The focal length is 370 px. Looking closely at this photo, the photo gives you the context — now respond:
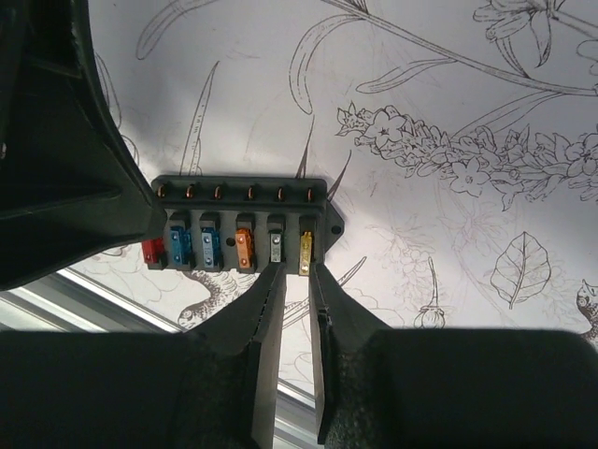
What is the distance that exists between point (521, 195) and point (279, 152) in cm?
13.0

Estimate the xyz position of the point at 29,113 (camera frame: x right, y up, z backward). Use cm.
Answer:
(-7.4, 3.1, -9.9)

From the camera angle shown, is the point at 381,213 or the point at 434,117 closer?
the point at 434,117

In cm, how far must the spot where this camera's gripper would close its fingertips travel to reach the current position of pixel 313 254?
3.7

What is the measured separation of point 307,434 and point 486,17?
0.286 meters

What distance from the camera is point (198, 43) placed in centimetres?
17.4

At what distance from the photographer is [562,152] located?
0.183 m

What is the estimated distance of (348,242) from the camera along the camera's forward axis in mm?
211

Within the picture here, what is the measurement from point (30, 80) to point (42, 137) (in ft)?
0.054

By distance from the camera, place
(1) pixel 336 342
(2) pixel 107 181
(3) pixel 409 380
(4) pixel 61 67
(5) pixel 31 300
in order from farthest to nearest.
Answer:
(5) pixel 31 300 > (2) pixel 107 181 > (4) pixel 61 67 > (1) pixel 336 342 > (3) pixel 409 380

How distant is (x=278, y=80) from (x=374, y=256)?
4.29 inches

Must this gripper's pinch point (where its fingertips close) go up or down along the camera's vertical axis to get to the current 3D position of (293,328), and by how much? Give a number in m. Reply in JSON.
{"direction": "down", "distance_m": 0.048}

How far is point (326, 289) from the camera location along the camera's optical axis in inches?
4.31

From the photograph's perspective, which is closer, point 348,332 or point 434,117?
point 348,332

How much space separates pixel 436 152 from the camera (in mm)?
187

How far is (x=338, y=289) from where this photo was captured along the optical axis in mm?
110

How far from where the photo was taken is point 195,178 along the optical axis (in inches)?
7.72

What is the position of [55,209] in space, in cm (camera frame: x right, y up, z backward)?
(-8.0, 0.6, -11.8)

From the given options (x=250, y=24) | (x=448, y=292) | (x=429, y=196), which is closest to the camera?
(x=250, y=24)

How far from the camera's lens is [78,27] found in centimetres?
9.0

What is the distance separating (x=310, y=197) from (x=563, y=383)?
15.9cm

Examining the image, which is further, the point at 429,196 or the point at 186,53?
the point at 429,196

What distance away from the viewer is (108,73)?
18.3 cm

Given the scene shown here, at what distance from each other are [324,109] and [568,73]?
0.114 metres

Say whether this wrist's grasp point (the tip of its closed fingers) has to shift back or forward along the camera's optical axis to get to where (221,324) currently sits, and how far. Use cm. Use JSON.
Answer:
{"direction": "back", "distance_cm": 6.6}

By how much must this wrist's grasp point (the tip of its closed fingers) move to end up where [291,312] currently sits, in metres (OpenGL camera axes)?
(-0.001, -0.037, -0.084)

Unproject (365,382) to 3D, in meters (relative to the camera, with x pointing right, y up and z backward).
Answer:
(0.008, -0.019, -0.044)
